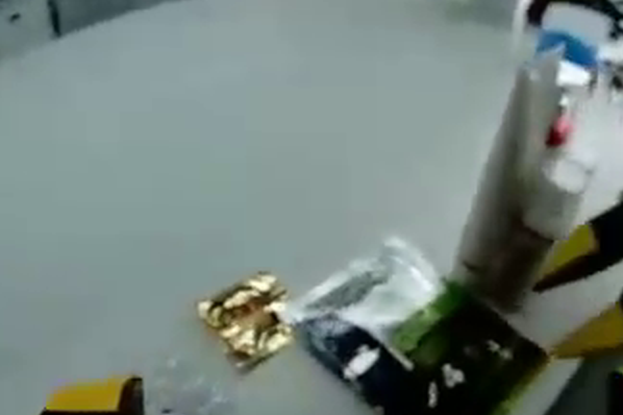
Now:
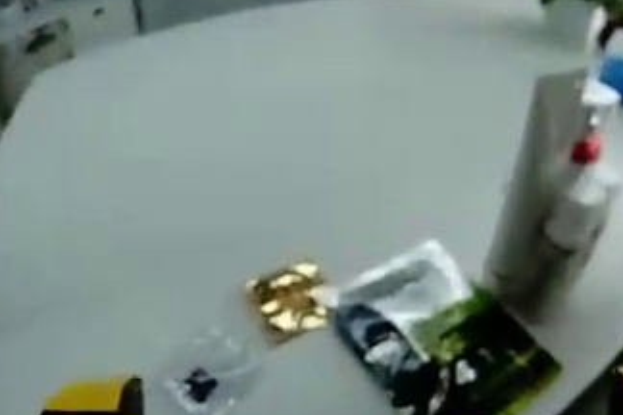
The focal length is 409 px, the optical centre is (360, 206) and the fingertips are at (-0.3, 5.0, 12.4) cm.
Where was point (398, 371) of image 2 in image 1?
[382, 383]
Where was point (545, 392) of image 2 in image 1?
[534, 384]
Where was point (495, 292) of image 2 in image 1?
[466, 284]
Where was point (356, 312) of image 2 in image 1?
[325, 324]
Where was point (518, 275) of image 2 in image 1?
[491, 265]
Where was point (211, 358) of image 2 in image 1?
[176, 394]
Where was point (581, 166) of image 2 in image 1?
[555, 150]
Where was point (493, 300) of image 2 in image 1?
[466, 293]
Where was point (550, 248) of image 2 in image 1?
[530, 238]
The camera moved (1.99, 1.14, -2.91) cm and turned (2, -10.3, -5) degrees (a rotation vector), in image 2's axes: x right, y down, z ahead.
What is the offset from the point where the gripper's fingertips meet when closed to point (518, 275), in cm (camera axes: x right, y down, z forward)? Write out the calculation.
Same point in image 1: (491, 265)
Lens distortion: small
With the camera's turn undone = (491, 265) rotated by (-2, 10.3, 5) degrees = (572, 300)
Parallax in x = 572 − 518 = 54 px
Pixels from centre = 572 − 360 = 212 px
Depth = (focal length × move right − pixels from centre × move ahead) ÷ parallax = (409 × 1.99 − 212 × (-2.91)) ÷ 54 = (813.91 − (-616.92)) ÷ 54 = 1430.83 ÷ 54 = 26.5 cm
Right of the camera ≈ 10.9 cm
Down from the camera ≈ 4.8 cm
Offset = (right, down, depth) − fingertips = (10.9, 4.8, 26.5) − (-0.3, 5.0, 12.4) = (11.2, -0.2, 14.1) cm
Between the fingers? no
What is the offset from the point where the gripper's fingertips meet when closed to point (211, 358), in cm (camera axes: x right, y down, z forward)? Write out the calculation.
Same point in image 1: (176, 394)
Lens distortion: too large to triangulate
Depth by eye ≈ 26.4 cm
Right of the camera ≈ -10.7 cm
Down from the camera ≈ 10.9 cm
Offset = (right, down, depth) − fingertips = (-10.7, 10.9, 26.4) − (-0.3, 5.0, 12.4) = (-10.4, 5.9, 14.0) cm
Between the fingers? no
